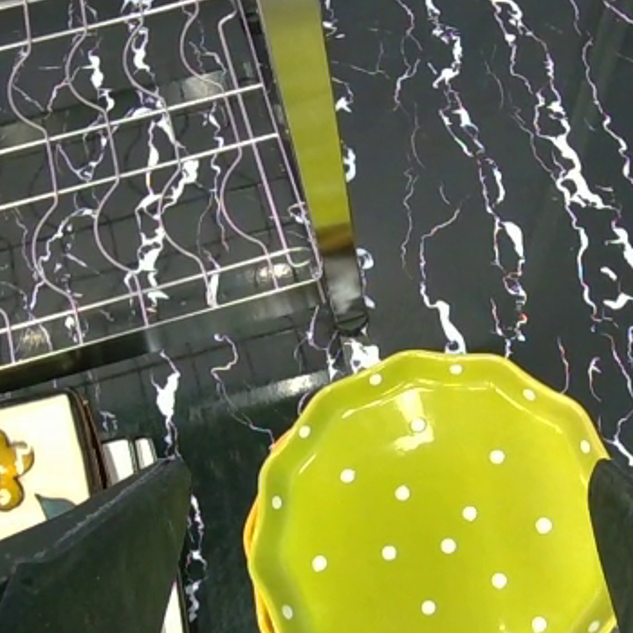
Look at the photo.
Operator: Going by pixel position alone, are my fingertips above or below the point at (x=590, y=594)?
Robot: above
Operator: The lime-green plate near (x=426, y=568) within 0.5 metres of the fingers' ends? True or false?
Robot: true
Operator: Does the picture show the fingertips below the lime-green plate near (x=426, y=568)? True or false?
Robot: false
